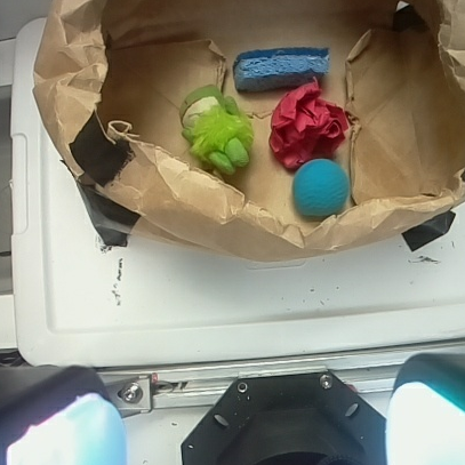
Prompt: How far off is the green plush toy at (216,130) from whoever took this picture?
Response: I'd say 9.9 inches.

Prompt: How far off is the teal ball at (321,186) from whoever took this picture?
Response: I'd say 10.5 inches.

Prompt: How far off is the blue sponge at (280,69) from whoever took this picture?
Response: I'd say 10.7 inches.

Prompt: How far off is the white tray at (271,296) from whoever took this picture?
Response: I'd say 11.4 inches.

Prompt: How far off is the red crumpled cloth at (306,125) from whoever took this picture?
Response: I'd say 10.0 inches.

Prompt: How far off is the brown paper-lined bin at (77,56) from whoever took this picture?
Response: I'd say 7.6 inches.

